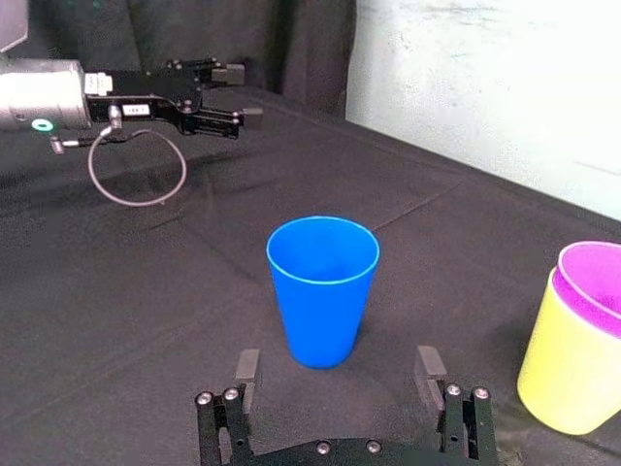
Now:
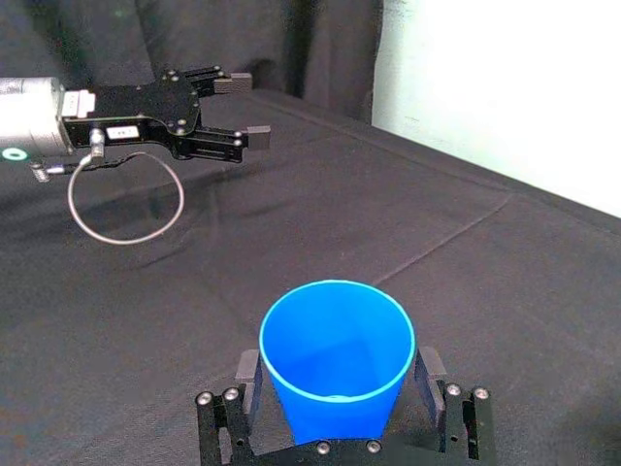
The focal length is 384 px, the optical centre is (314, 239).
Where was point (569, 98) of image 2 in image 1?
[517, 100]
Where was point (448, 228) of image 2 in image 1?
[411, 201]
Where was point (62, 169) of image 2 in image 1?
[77, 142]
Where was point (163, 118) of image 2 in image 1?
[172, 98]
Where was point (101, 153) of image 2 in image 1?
[120, 126]
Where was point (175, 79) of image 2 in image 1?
[179, 67]
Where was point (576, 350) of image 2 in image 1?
[506, 287]
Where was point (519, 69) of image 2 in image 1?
[476, 74]
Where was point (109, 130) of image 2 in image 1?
[124, 107]
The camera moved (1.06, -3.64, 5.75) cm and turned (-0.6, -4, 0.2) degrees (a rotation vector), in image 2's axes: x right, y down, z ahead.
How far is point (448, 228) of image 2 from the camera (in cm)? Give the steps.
Same point in image 1: (411, 201)
Lens distortion: small
Without the rotation = (411, 201) rotated by (0.6, 4, -0.2) degrees = (440, 196)
Disparity in y = 196 - 228 = -32 px
Pixels from centre = 196 - 239 = -43 px
Depth = (focal length * move down - pixels from centre * move ahead) / disparity = (384 * (-3.64) - (-43) * 5.75) / (-32) = (-1397.76 - (-247.25)) / (-32) = -1150.51 / (-32) = 36.0 cm
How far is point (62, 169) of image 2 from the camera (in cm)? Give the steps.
Same point in image 1: (77, 142)
Lens distortion: small
Without the rotation = (77, 142) rotated by (0.6, 4, -0.2) degrees = (112, 142)
Disparity in x = 112 - 62 = 50 px
Pixels from centre = 112 - 314 = -202 px
Depth = (focal length * move right - pixels from centre * move ahead) / disparity = (384 * 1.06 - (-202) * 5.75) / 50 = (407.04 - (-1161.5)) / 50 = 1568.54 / 50 = 31.4 cm
